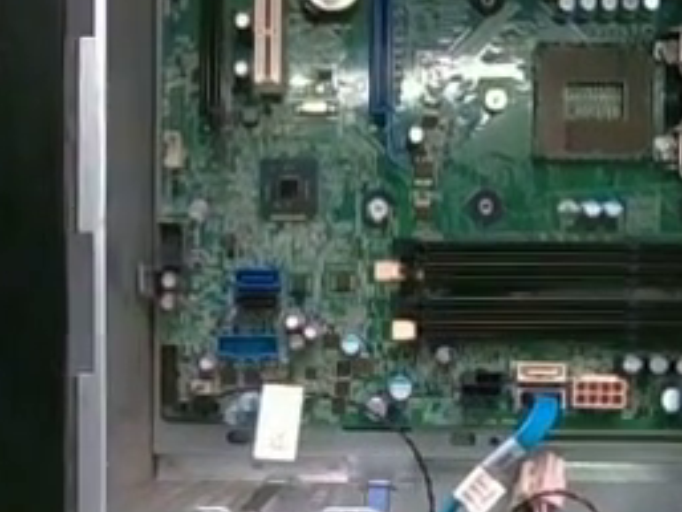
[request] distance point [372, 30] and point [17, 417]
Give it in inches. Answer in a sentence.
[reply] As the crow flies, point [372, 30] to point [17, 417] is 8.6 inches.
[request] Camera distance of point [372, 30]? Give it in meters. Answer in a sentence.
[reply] From the viewpoint of this photo, point [372, 30] is 0.395 meters away.
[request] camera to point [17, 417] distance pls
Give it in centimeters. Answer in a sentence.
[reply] From the viewpoint of this photo, point [17, 417] is 23.1 centimeters away.
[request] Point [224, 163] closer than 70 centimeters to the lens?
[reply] Yes.
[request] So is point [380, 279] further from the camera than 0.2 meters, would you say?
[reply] Yes.
